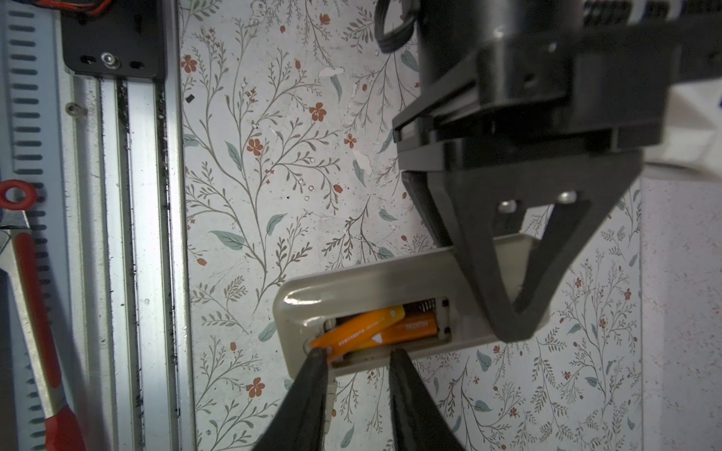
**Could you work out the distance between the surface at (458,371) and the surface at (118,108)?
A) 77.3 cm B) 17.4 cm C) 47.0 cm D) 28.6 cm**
C

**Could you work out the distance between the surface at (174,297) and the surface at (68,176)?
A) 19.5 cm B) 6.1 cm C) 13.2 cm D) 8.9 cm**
C

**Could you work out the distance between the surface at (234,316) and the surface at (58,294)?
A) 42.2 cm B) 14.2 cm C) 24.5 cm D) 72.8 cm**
B

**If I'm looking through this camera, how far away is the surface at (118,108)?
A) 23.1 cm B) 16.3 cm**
A

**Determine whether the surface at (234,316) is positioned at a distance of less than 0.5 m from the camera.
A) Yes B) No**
A

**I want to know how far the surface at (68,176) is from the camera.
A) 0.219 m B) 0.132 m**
A

